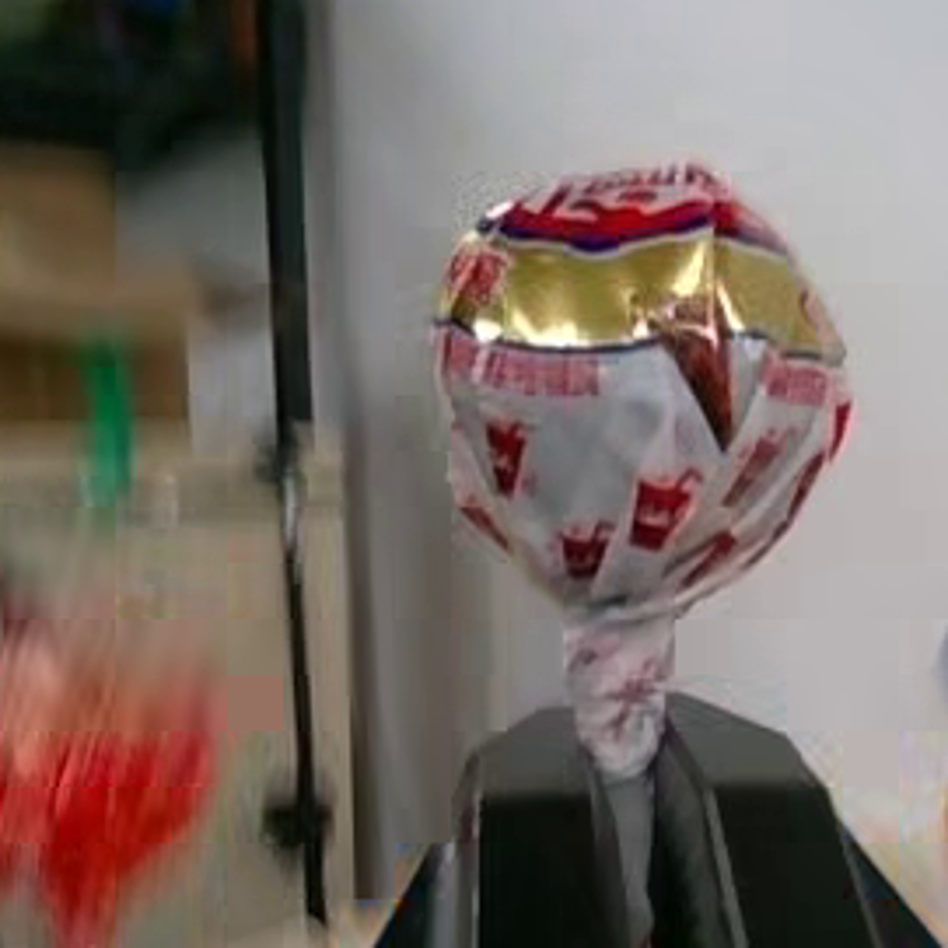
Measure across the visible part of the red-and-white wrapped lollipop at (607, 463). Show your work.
Physical size ≈ 2.6 cm
Edges: (482, 533), (837, 337)
Size in the image = √((837 − 482)² + (533 − 337)²) = 406 px
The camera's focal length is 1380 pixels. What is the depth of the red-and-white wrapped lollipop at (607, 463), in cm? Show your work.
Depth = focal length × physical size / size in the image = 1380 × 2.6 / 406 = 8.8 cm
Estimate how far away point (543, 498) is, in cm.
8.6
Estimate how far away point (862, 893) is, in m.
0.071
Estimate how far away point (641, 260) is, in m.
0.085
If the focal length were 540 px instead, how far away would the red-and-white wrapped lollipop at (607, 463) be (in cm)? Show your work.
Depth = focal length × physical size / size in the image = 540 × 2.6 / 406 = 3.5 cm
